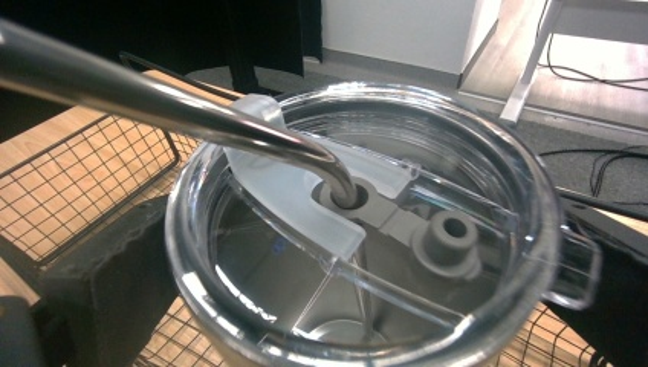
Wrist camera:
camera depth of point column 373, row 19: 1604 mm
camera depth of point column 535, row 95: 1500 mm
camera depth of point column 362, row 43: 1707 mm
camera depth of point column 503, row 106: 1453 mm
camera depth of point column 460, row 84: 1600 mm
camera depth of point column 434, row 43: 1549 mm
